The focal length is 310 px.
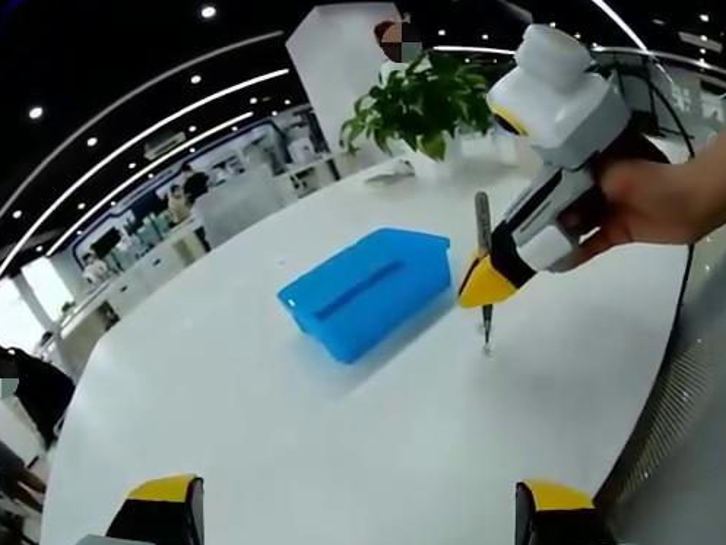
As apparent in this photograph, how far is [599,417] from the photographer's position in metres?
0.15

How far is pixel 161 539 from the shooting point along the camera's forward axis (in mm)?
44

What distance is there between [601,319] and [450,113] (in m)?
0.57

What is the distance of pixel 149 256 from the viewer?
2.17m

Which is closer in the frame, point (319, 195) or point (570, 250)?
point (570, 250)

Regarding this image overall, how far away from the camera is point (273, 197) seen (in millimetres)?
1767

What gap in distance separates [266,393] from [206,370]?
13.8 centimetres

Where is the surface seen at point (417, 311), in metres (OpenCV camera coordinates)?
(0.057, 0.041, 0.321)

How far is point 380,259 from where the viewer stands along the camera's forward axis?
41.7cm

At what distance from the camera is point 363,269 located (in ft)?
1.33

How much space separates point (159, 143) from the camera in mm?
4007

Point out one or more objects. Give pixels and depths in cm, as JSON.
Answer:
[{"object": "potted plant", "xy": [425, 100], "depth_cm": 59.9}]

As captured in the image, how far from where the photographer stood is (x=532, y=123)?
138 mm

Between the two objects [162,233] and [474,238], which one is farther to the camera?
[162,233]

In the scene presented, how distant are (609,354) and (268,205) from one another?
1.79m

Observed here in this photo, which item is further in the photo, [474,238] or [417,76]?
[417,76]

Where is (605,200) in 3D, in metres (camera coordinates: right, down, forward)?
(0.144, -0.052, 0.141)

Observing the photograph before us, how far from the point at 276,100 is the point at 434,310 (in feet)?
17.04
